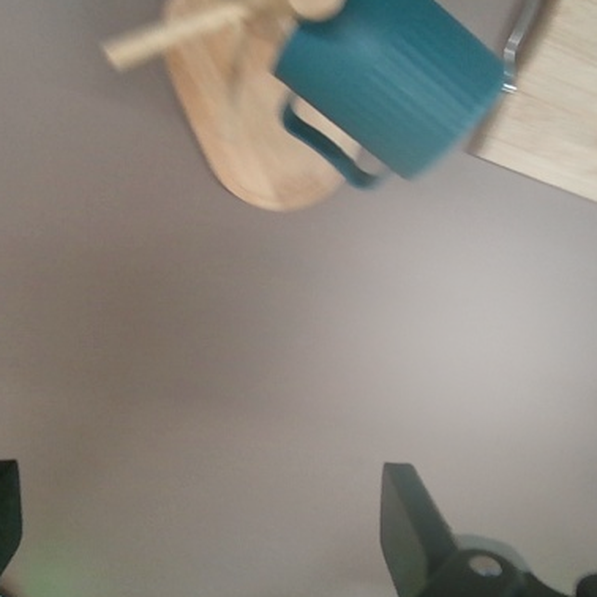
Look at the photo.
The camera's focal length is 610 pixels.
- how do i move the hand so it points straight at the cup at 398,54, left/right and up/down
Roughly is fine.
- Needs 8 cm to the right and 15 cm up to point at the cup at 398,54.
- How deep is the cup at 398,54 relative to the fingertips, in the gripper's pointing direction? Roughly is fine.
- 12 cm or so.
